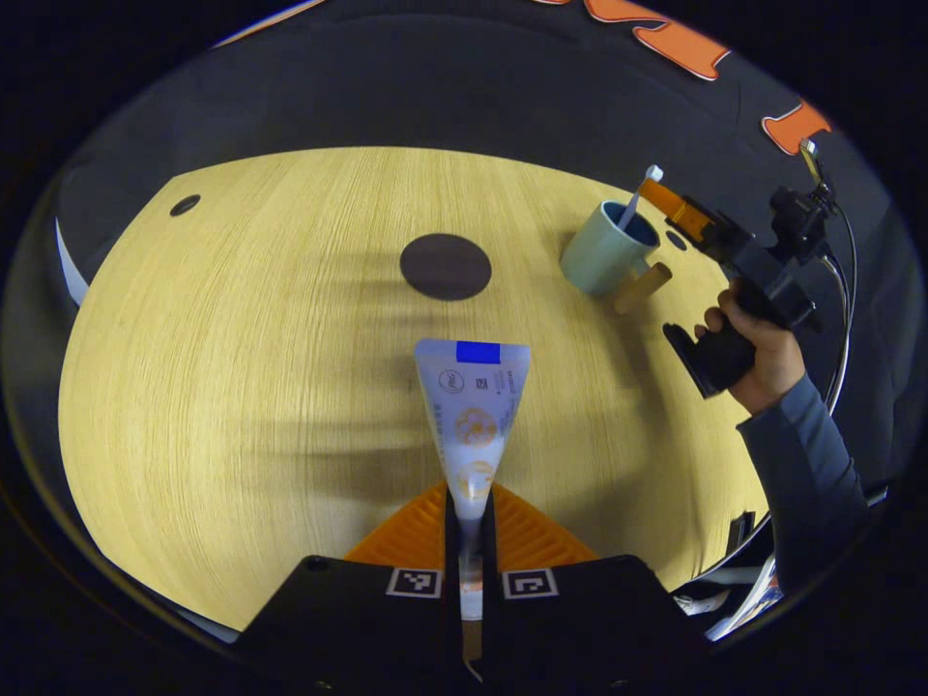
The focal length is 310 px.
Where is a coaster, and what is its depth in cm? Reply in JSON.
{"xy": [446, 267], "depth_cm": 32.5}
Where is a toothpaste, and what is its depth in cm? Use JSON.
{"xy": [472, 416], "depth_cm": 12.3}
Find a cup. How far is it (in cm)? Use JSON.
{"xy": [603, 256], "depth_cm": 29.6}
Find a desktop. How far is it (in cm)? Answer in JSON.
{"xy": [236, 387], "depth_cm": 21.8}
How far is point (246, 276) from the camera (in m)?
0.263
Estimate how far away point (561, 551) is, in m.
0.082
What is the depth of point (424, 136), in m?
0.395
